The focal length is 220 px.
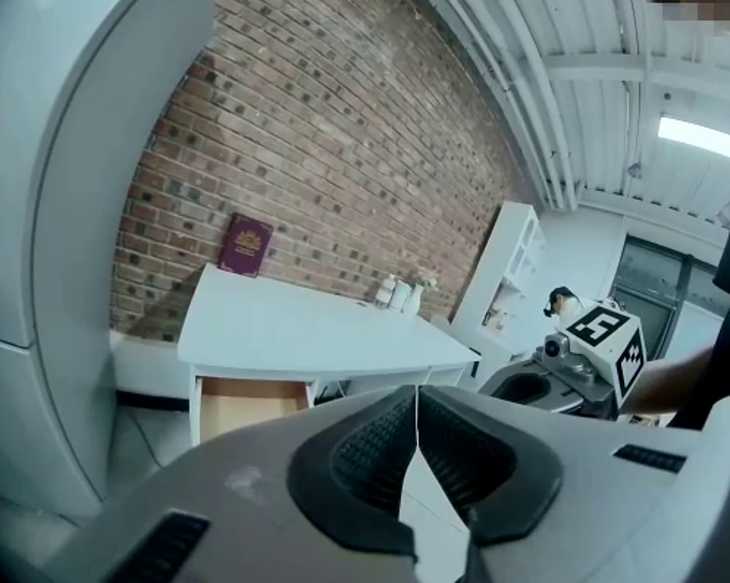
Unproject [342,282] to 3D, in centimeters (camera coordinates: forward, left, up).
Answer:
(118.1, 11.7, 4.6)

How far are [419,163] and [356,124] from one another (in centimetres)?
43.7

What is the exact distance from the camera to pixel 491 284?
5.204 feet

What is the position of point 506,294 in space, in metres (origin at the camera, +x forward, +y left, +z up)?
(2.071, -1.501, -0.047)

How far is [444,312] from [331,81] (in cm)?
172.3

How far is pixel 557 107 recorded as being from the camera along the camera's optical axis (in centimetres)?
90.8

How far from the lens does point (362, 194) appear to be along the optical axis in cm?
104.0

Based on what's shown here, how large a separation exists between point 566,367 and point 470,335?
5.362 feet

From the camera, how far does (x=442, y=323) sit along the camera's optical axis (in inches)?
63.54

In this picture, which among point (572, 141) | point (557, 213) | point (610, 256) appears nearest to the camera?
point (572, 141)

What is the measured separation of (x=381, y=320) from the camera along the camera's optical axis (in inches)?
42.30

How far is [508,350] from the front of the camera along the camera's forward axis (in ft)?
4.499

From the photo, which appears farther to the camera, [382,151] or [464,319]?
[464,319]

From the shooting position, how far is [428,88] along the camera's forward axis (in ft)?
3.083

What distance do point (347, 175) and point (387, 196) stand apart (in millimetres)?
249

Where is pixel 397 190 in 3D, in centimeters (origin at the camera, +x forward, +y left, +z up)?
(112.5, -16.1, 55.1)

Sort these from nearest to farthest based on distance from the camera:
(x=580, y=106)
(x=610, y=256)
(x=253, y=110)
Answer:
(x=253, y=110) → (x=580, y=106) → (x=610, y=256)

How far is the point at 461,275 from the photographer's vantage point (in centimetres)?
173.4

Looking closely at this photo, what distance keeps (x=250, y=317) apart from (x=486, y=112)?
196.0 centimetres

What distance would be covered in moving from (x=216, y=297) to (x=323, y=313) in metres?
0.388

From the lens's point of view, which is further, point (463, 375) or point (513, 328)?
point (513, 328)

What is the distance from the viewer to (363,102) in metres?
0.841

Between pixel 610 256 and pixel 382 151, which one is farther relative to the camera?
pixel 610 256
